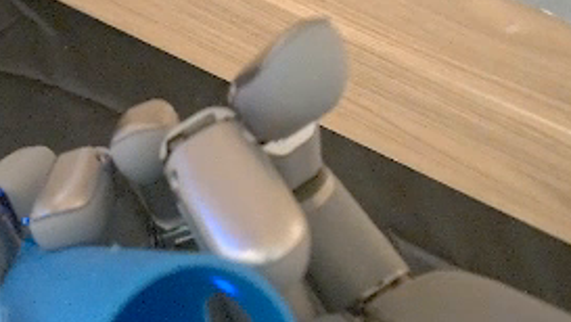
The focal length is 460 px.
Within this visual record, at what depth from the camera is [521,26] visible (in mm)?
327

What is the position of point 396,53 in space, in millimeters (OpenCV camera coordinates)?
(72, -69, 392)

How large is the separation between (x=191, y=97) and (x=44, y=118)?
0.179 metres

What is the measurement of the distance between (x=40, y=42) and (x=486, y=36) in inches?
18.16

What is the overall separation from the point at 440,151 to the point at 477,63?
5.46 inches

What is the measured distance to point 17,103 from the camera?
519mm

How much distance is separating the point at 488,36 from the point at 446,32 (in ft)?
0.076

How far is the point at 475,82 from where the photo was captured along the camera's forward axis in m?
0.390

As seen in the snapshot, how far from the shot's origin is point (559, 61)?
0.343 metres

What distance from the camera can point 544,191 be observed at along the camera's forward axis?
1.595ft

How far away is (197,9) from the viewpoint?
440 mm

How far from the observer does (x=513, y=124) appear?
416 mm

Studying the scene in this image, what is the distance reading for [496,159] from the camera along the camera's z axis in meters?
0.472

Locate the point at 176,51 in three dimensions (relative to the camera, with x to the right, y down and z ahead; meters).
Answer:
(-0.124, -0.113, 0.530)

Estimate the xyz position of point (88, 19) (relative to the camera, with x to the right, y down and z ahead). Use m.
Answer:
(-0.238, -0.160, 0.548)

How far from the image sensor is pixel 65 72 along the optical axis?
0.532m
